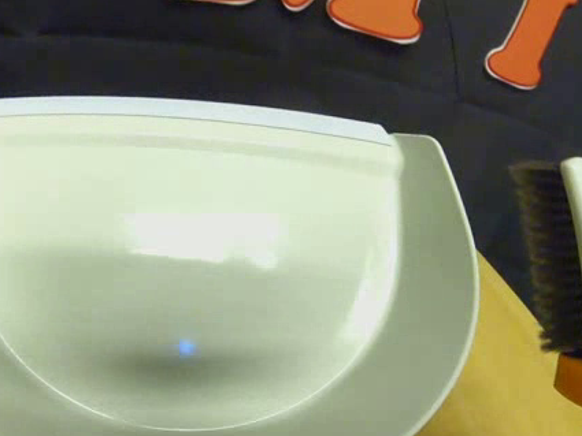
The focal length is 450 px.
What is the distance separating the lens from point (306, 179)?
17.0cm

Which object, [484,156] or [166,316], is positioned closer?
[166,316]

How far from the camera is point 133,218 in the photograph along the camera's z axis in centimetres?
14.8

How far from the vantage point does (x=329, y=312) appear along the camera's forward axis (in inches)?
6.29

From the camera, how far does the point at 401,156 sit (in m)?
0.18

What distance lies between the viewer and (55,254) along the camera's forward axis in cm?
13.6

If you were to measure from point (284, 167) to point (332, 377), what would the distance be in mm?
91

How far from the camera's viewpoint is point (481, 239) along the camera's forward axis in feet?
2.50

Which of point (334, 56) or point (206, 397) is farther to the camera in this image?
point (334, 56)

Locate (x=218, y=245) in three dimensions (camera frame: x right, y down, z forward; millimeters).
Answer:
(-26, 11, 155)

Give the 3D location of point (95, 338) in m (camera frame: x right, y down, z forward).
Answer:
(-0.066, 0.046, 0.132)

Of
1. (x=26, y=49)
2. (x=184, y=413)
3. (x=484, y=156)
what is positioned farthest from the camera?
(x=484, y=156)

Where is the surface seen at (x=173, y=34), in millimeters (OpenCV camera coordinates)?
(-123, -247, 457)

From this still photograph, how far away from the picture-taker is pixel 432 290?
15.4cm

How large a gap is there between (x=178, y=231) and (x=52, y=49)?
1.348 feet

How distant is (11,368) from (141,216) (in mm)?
76

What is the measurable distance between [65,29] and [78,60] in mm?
48

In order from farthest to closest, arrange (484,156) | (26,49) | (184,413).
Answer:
(484,156), (26,49), (184,413)

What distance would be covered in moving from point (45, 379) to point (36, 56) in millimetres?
447

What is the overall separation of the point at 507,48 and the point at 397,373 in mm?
679

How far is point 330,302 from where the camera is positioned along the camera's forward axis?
161 millimetres

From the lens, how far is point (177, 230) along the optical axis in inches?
5.96

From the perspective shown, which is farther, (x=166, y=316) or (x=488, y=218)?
(x=488, y=218)
